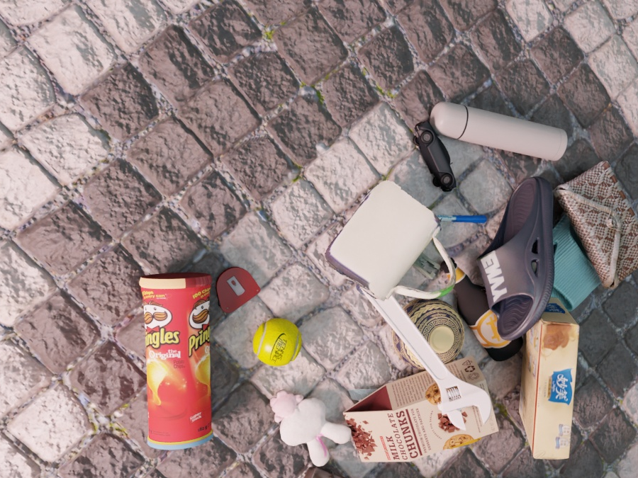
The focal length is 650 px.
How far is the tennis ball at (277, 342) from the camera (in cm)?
89.2
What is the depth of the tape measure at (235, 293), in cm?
88.8
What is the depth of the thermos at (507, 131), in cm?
101.3
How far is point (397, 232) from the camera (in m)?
0.890
